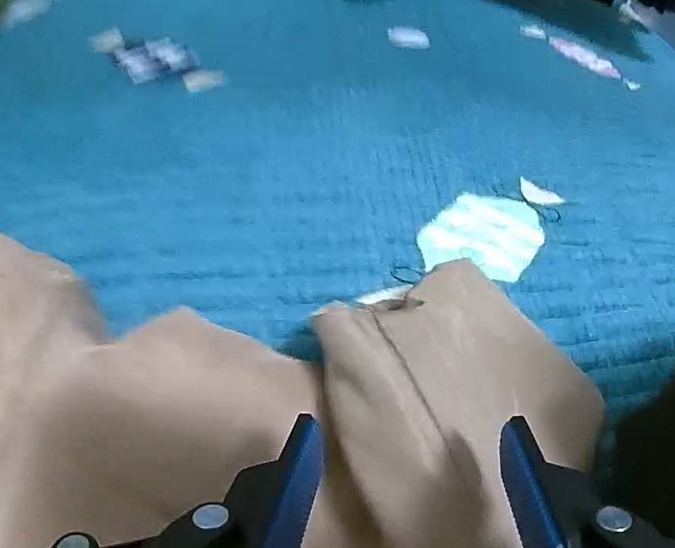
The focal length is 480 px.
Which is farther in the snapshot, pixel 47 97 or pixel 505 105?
pixel 505 105

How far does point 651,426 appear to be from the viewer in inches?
5.29

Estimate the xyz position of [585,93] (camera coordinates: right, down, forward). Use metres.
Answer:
(0.264, -0.205, 0.449)

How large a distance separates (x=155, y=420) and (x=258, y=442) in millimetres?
38

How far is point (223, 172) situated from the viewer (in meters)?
0.288

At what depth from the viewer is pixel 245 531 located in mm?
77

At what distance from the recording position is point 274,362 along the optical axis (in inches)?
6.87

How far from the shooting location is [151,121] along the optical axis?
315 mm

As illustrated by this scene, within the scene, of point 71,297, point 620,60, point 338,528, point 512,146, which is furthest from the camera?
point 620,60

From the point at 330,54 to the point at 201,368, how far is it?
33.4 centimetres

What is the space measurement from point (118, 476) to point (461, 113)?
0.349 metres

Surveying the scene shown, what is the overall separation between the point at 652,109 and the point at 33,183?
63.4cm

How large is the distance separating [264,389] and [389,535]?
0.067 meters

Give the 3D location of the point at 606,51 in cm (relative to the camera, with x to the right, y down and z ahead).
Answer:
(37.7, -33.8, 56.6)

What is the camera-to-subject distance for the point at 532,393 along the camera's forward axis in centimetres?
17.3

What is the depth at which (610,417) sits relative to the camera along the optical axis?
0.684 feet

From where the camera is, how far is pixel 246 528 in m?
0.077

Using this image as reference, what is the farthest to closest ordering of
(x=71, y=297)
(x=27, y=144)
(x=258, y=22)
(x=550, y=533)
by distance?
(x=258, y=22), (x=27, y=144), (x=71, y=297), (x=550, y=533)

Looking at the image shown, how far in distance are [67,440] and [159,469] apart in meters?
0.038

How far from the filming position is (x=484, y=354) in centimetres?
17.4

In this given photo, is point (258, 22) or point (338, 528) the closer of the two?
point (338, 528)

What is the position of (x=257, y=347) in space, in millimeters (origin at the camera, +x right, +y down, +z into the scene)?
(-31, 27, 178)

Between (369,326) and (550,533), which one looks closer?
(550,533)
